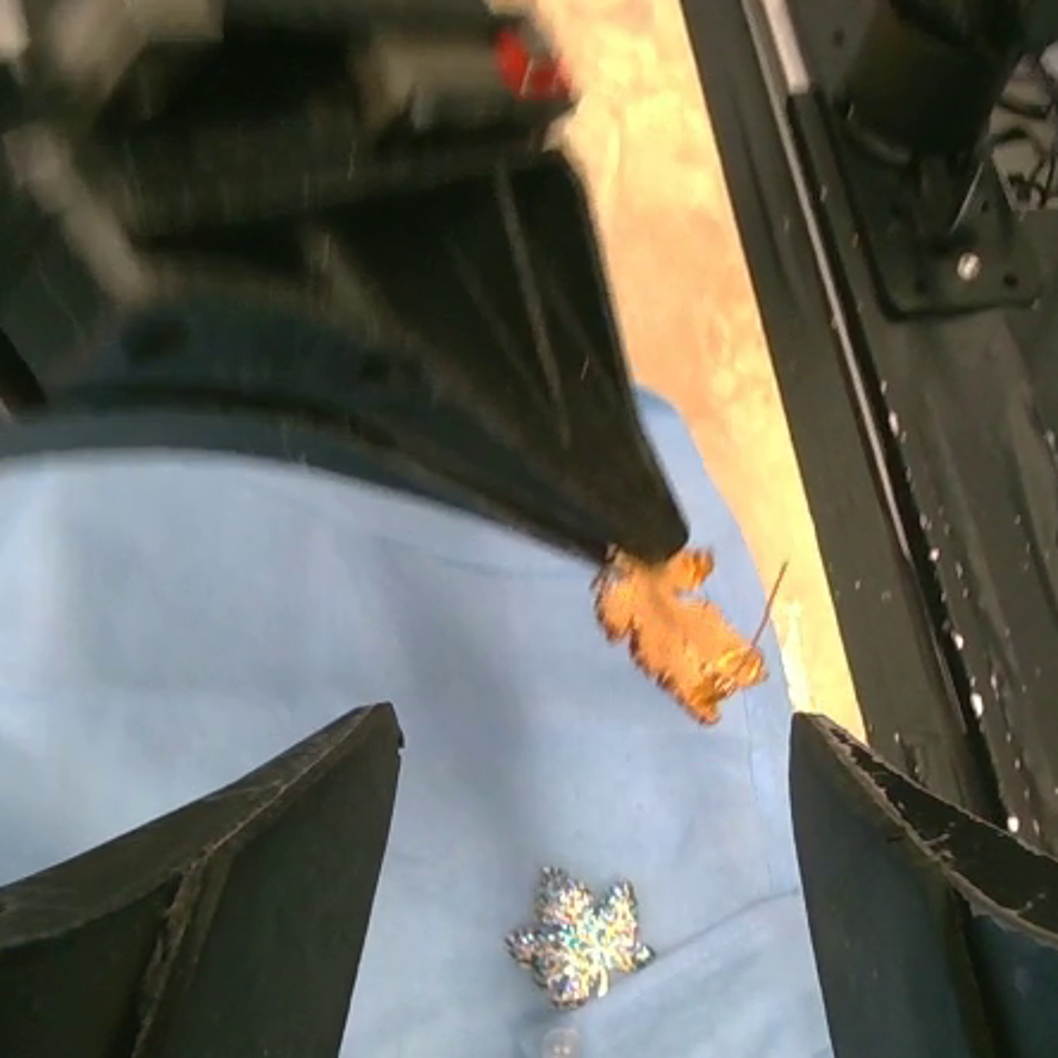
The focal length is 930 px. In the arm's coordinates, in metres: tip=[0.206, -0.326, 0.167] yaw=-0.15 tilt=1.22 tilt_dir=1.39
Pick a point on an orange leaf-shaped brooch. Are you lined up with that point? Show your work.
Orange leaf-shaped brooch: at (687, 649)
Where the gripper would land if lowered vertically: (572, 838)
Gap right in the image: about 0.018 m
Gap up in the image: about 0.020 m
Image right, in the arm's axes = (cos(yaw), sin(yaw)) = (cos(-0.15), sin(-0.15)) = (0.989, -0.149)
Image up, in the arm's axes = (-sin(yaw), cos(yaw)) = (0.149, 0.989)
Move = gap right * image right + gap up * image up = 0.018 * (0.989, -0.149) + 0.020 * (0.149, 0.989) = (0.021, 0.017) m
Target = tip + move = (0.206, -0.326) + (0.021, 0.017) = (0.227, -0.309) m
Distance to move = sqrt(0.021^2 + 0.017^2) = 0.027 m
Lined up (within 0.02 m)? 0.027 >= 0.02, so no
